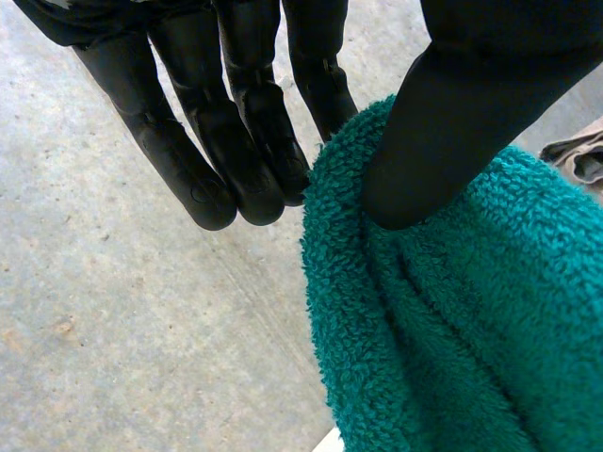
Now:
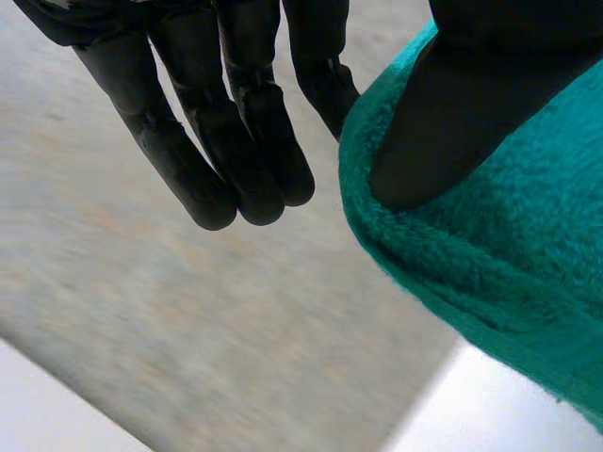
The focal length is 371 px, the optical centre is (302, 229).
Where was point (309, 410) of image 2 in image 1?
out of view
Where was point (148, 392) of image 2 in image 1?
out of view
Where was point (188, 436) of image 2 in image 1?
out of view
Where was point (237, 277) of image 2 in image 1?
[55, 366]
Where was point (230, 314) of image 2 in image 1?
[28, 411]
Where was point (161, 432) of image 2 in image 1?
out of view
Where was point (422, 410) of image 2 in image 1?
out of view
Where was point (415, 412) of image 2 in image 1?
out of view
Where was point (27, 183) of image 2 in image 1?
out of view
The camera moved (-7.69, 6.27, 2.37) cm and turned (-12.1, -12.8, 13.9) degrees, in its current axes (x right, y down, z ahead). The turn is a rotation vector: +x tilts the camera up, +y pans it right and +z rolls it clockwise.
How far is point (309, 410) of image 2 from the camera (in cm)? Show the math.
In image 1: out of view, so can't triangulate
Estimated depth ≈ 59.6 cm
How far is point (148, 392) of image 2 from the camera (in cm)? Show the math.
In image 1: out of view, so can't triangulate
Estimated depth ≈ 55.8 cm
